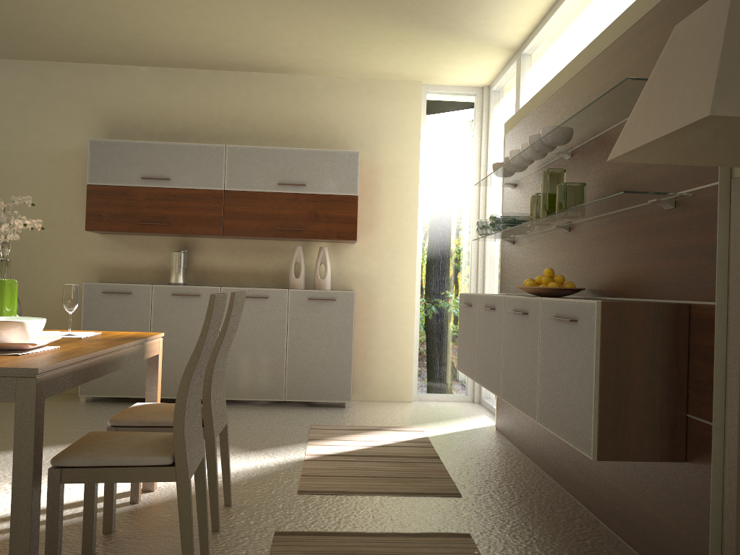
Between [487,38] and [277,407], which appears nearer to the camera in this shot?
[487,38]

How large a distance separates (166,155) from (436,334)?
2916 mm

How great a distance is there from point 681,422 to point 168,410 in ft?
6.77

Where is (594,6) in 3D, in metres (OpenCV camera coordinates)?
(1.29, -1.56, 3.67)

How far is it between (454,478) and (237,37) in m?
3.69

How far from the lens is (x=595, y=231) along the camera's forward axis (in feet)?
10.4

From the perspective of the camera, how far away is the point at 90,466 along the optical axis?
6.91 feet

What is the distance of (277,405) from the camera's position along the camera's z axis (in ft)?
18.3

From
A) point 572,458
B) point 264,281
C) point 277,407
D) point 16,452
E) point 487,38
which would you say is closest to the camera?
point 16,452

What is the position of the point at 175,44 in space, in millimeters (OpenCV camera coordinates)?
(-1593, -1913, 5261)

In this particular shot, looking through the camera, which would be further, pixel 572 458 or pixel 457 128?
pixel 457 128

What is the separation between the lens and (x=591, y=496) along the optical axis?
3.10 meters

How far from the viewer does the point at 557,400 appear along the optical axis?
104 inches

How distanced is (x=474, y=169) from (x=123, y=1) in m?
3.29

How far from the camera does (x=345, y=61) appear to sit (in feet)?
18.1

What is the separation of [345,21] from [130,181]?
89.7 inches

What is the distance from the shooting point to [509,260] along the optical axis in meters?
4.69

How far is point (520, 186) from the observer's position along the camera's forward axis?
4.46 m

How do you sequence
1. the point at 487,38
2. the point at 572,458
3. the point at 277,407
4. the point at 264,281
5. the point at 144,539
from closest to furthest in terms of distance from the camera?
the point at 144,539 < the point at 572,458 < the point at 487,38 < the point at 277,407 < the point at 264,281

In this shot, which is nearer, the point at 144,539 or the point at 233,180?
the point at 144,539

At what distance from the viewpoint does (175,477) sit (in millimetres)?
2131

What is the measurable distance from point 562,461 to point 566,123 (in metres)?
1.80

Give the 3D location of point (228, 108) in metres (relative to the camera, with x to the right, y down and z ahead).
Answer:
(-1.29, -1.55, 5.87)
